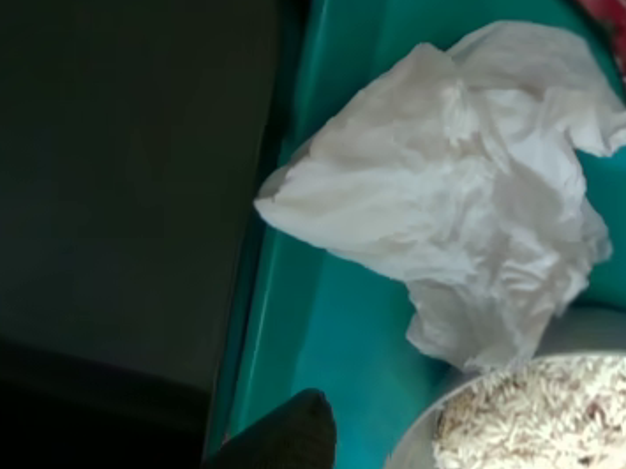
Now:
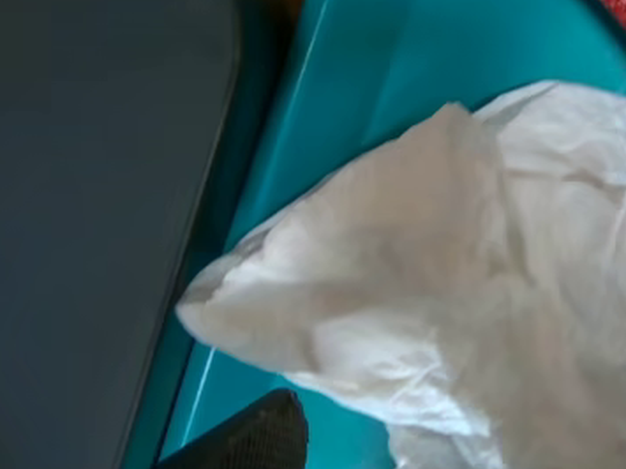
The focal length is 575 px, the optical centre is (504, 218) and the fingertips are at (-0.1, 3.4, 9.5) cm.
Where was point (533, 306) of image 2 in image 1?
[494, 179]
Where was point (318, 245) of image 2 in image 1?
[346, 148]
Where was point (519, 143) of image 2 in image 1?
[479, 68]
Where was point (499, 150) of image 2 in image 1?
[463, 75]
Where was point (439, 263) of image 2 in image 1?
[428, 155]
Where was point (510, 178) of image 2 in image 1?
[471, 94]
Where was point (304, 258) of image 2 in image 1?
[337, 157]
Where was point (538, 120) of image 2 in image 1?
[492, 51]
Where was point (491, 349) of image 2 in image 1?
[469, 212]
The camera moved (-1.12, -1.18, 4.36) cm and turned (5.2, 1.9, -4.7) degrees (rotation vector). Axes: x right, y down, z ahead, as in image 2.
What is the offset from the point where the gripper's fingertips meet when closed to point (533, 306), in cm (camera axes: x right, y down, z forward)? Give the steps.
Match in image 1: (494, 179)
Lens distortion: small
Without the rotation = (494, 179) rotated by (-5.2, -1.9, 4.7) degrees = (476, 230)
Shift in y = 230 − 306 = -76 px
Pixels from centre = 230 − 218 = 12 px
Depth = (focal length × move down − pixels from centre × move ahead) / shift = (575 × (-1.18) − 12 × 4.36) / (-76) = (-678.5 − 52.32) / (-76) = -730.82 / (-76) = 9.6 cm
Right of the camera = (x − centre x) × depth / focal length = (533 − 504) × 9.6 / 575 = 0.5 cm
Down from the camera = (y − centre y) × depth / focal length = (306 − 218) × 9.6 / 575 = 1.5 cm
From the fingertips = (right, down, depth) − fingertips = (0.5, 1.5, 9.6) − (-0.1, 3.4, 9.5) = (0.6, -1.9, 0.1) cm
Is that point where the fingertips would close? maybe
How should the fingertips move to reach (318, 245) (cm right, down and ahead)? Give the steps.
Match in image 1: (346, 148)
Lens distortion: small
Without the rotation = (346, 148) rotated by (-5.2, -1.9, 4.7) degrees = (331, 187)
Shift in y = 187 − 245 = -58 px
Pixels from centre = 187 − 218 = -31 px
Depth = (focal length × move down − pixels from centre × move ahead) / shift = (575 × (-1.18) − (-31) × 4.36) / (-58) = (-678.5 − (-135.16)) / (-58) = -543.34 / (-58) = 9.4 cm
Right of the camera = (x − centre x) × depth / focal length = (318 − 504) × 9.4 / 575 = -3.0 cm
Down from the camera = (y − centre y) × depth / focal length = (245 − 218) × 9.4 / 575 = 0.4 cm
From the fingertips = (right, down, depth) − fingertips = (-3.0, 0.4, 9.4) − (-0.1, 3.4, 9.5) = (-2.9, -3.0, -0.1) cm
Is that point where the fingertips would close? no
